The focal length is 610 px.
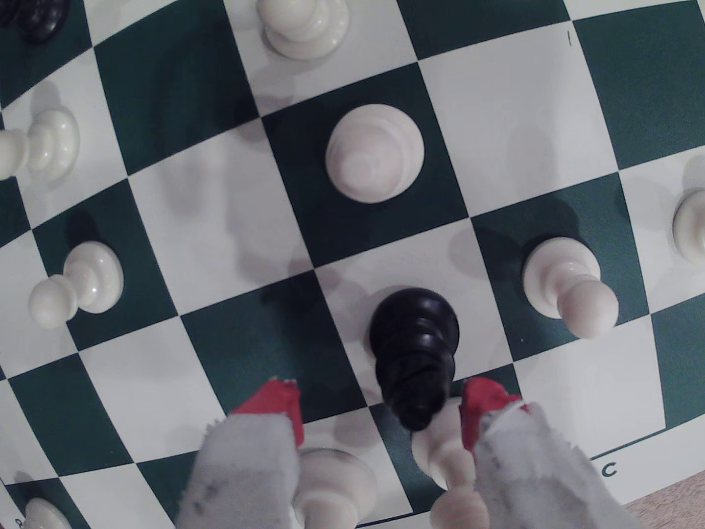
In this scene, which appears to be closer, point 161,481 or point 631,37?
point 631,37

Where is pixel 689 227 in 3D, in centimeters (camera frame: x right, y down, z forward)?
(7.9, -0.9, 12.4)

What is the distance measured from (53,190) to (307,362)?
82mm

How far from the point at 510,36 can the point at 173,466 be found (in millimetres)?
142

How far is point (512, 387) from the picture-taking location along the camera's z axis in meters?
0.142

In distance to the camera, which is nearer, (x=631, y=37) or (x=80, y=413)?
(x=631, y=37)

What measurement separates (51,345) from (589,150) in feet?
0.497

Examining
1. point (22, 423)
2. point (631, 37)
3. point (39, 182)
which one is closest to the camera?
point (631, 37)

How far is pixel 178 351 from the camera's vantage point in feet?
0.482

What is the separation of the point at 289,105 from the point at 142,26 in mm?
45

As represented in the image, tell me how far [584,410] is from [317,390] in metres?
0.068

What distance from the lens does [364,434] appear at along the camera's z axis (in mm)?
148

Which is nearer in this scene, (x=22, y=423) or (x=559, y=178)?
(x=559, y=178)

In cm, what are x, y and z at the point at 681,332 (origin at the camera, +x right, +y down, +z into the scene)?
(8.3, 1.7, 13.5)

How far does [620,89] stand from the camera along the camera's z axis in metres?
0.122

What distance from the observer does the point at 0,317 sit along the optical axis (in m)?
0.151

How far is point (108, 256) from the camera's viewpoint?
0.455 ft

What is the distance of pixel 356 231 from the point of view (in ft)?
0.445

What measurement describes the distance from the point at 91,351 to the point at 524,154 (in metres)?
0.122

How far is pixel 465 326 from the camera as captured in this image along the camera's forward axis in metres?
0.139

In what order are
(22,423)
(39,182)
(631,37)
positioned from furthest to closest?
(22,423)
(39,182)
(631,37)

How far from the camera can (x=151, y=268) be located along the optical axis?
5.60 inches

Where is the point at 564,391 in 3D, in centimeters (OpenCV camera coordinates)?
(5.2, 3.2, 14.1)
